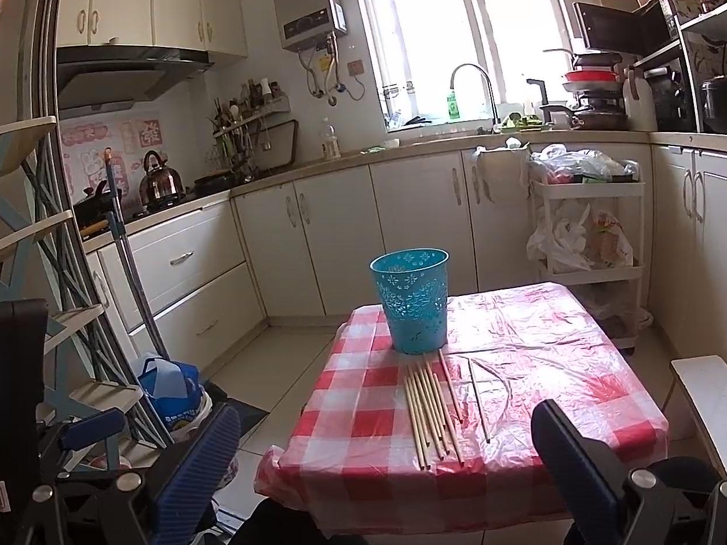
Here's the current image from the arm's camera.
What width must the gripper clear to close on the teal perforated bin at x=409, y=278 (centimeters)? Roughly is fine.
11
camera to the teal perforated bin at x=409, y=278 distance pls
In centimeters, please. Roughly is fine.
56
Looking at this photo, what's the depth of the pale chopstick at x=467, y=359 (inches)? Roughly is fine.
23
